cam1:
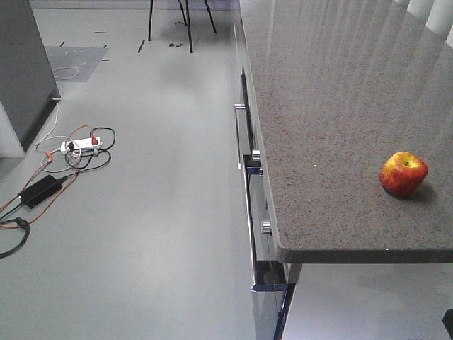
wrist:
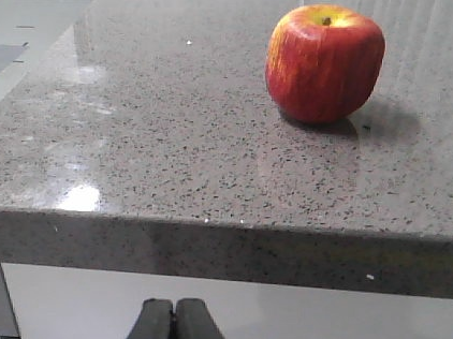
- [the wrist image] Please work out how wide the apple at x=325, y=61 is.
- ~6.9 cm
